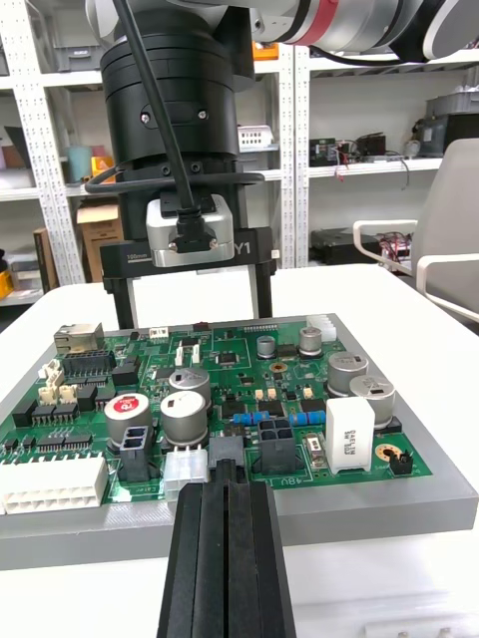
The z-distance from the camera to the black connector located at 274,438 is 0.142 m.
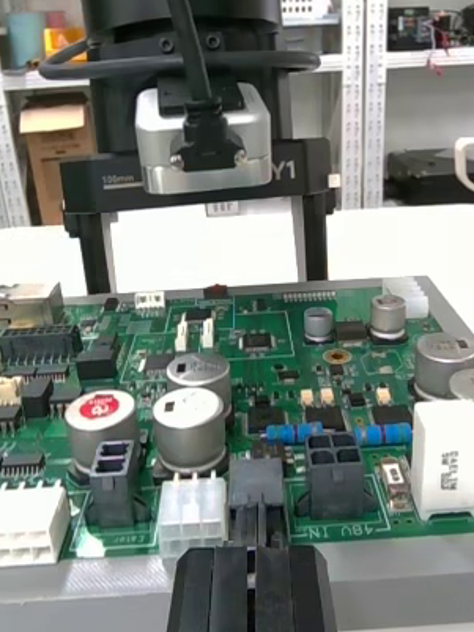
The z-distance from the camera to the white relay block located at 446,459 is 0.135 m.
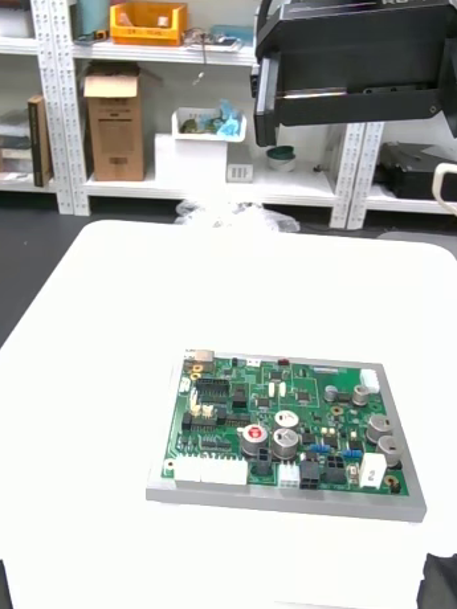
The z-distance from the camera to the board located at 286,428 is 0.397 m.
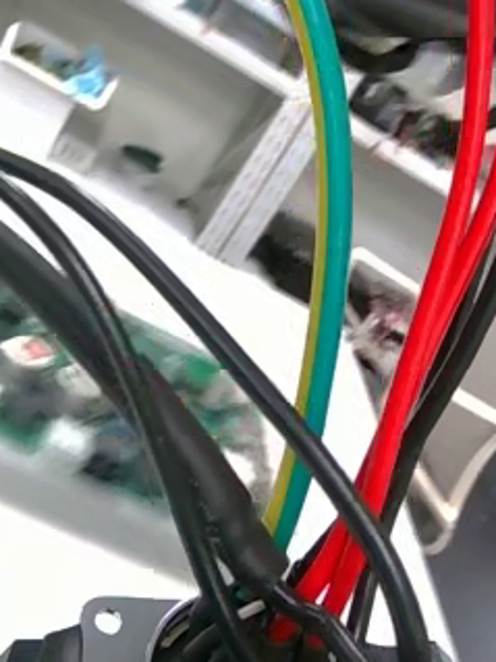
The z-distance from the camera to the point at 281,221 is 2.904 m.
